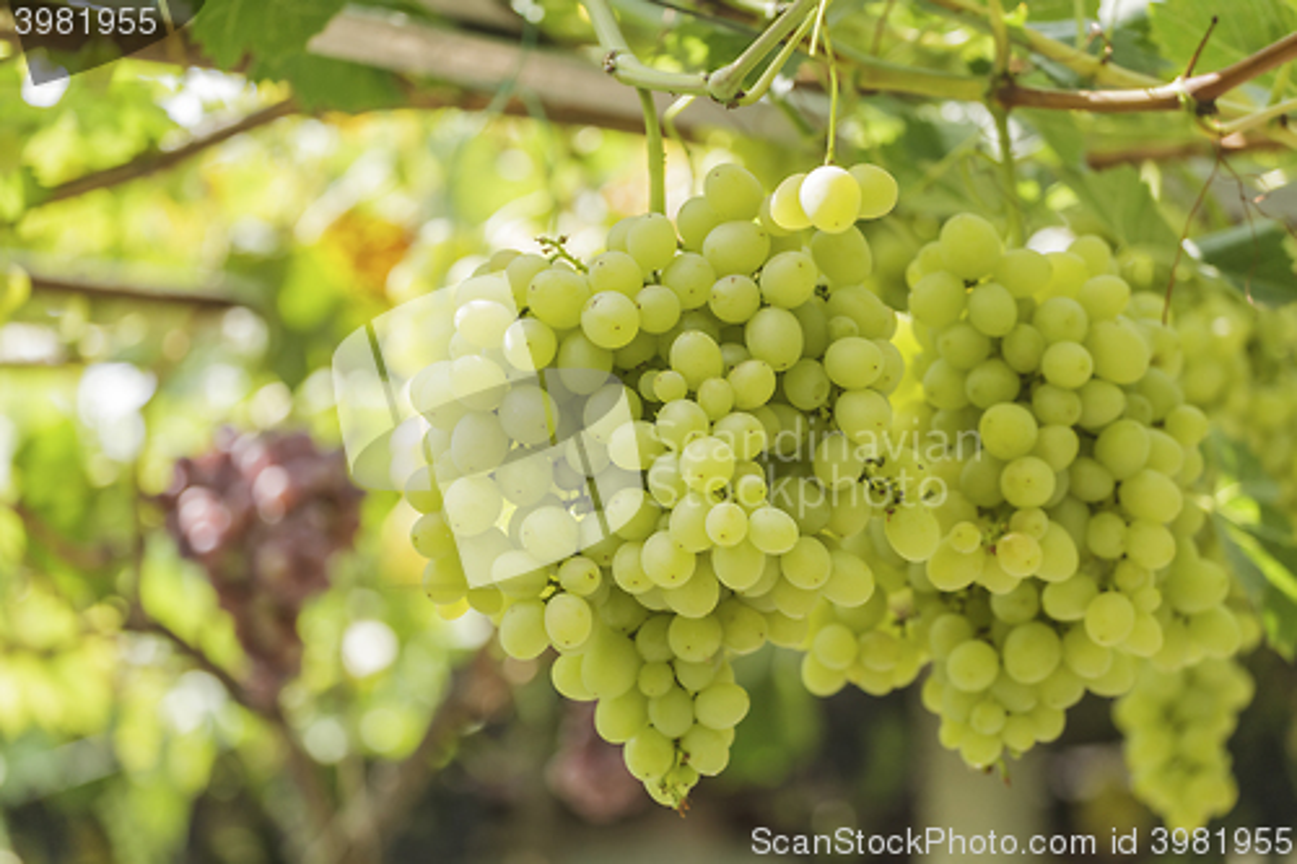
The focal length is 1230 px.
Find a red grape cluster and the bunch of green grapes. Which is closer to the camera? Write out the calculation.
Red grape cluster: pixel (265, 535), depth: about 93.5 cm
Bunch of green grapes: pixel (662, 457), depth: about 38.4 cm
Depths: 38.4 < 93.5
Closer to the camera: bunch of green grapes
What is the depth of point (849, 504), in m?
0.407
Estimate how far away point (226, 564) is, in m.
0.942
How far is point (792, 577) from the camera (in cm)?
39.1
